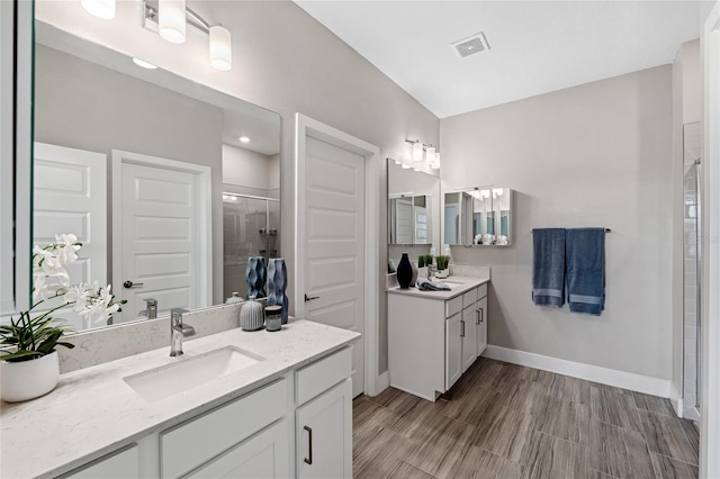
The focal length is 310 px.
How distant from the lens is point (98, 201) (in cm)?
117

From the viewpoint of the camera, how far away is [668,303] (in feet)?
8.42

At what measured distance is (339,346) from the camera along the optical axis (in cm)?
140

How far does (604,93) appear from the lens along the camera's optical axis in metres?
2.81

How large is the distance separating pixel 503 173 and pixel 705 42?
2.07 metres

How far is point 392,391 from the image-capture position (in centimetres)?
265

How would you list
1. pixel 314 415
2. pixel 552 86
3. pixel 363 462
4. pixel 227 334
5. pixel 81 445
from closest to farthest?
pixel 81 445 < pixel 314 415 < pixel 227 334 < pixel 363 462 < pixel 552 86

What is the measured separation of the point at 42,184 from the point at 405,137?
2.67 m

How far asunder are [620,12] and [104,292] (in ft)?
10.7

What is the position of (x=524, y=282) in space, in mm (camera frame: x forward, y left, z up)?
(3170, -1710, -449)

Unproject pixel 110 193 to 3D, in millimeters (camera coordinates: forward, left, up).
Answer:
(1210, 987, 180)

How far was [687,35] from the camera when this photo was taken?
2.20 metres

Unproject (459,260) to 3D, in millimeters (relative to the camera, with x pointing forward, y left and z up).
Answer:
(3570, -1164, -243)

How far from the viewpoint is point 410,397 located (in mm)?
2553

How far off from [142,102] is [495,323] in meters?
3.50

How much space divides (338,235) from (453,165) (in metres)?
1.99

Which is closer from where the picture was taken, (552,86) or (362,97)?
(362,97)

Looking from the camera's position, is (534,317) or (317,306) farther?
(534,317)

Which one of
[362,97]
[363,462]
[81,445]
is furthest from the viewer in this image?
[362,97]

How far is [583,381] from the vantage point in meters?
2.84

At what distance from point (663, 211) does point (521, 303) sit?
1.39 metres

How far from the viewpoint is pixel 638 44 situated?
2312 millimetres

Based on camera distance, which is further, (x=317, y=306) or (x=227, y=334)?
(x=317, y=306)
